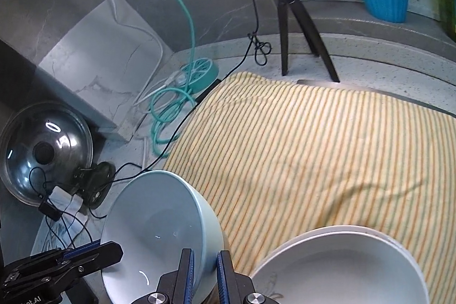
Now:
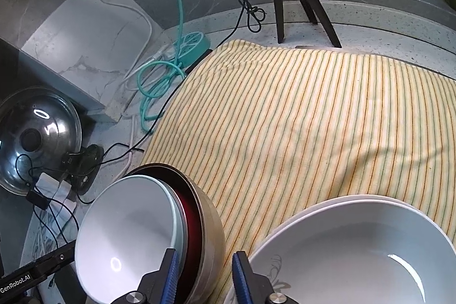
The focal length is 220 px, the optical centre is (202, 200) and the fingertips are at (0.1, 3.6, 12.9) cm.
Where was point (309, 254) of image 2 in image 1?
[299, 272]
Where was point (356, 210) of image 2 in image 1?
[338, 239]
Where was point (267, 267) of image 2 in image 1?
[265, 282]
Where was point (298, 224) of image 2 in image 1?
[291, 248]
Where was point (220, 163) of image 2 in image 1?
[228, 192]
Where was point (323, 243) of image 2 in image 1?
[310, 264]
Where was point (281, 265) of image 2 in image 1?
[276, 280]
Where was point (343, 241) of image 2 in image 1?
[326, 263]
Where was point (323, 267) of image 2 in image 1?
[310, 283]
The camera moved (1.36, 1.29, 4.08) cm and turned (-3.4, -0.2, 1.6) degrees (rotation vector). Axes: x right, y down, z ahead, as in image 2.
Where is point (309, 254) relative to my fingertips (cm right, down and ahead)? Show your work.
In image 1: (299, 272)
Lens distortion: too large to triangulate
Estimated depth ≈ 13.5 cm
Right of the camera ≈ 7.4 cm
Down from the camera ≈ 3.7 cm
Offset = (right, down, depth) - fingertips = (7.4, 3.7, 13.5) - (0.1, 3.6, 12.9) = (7.3, 0.1, 0.6) cm
Between the fingers? no
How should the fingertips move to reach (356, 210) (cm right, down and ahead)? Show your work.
In image 1: (338, 239)
Lens distortion: too large to triangulate
Estimated depth ≈ 11.1 cm
Right of the camera ≈ 9.5 cm
Down from the camera ≈ 0.6 cm
Offset = (right, down, depth) - fingertips = (9.5, 0.6, 11.1) - (0.1, 3.6, 12.9) = (9.4, -3.0, -1.8) cm
Between the fingers? no
